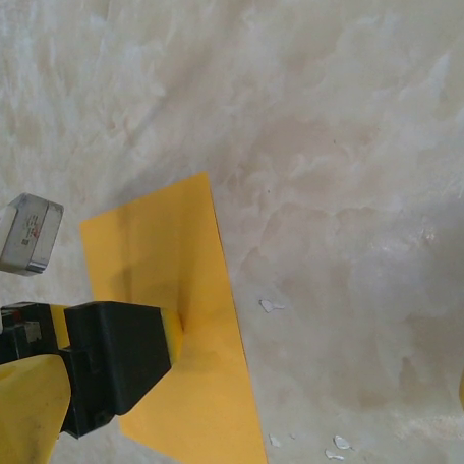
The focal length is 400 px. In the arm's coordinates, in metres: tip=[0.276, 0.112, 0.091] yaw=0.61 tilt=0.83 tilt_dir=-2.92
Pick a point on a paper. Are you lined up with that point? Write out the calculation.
Paper: at (153, 249)
Spot straight below the gripper: (418, 291)
Offset right in the picture ≈ -0.186 m
Offset up in the picture ≈ -0.014 m (as if seen from straight overhead; perspective puts the point's pixel above the landing spot)
Picture right, in the arm's axes = (cos(yaw), sin(yaw)) = (cos(0.61), sin(0.61)) = (0.820, 0.573)
Picture up, in the arm's axes = (-sin(yaw), cos(yaw)) = (-0.573, 0.820)
Move = offset right × picture right + offset up × picture up = -0.186 × (0.820, 0.573) + (-0.014) × (-0.573, 0.820) = (-0.144, -0.118) m
Goal = tip + move = (0.276, 0.112) + (-0.144, -0.118) = (0.132, -0.006) m
Length of the move = √((-0.144)² + (-0.118)²) = 0.186 m
Lined up (within 0.02 m)? 0.186 ≥ 0.02, so no
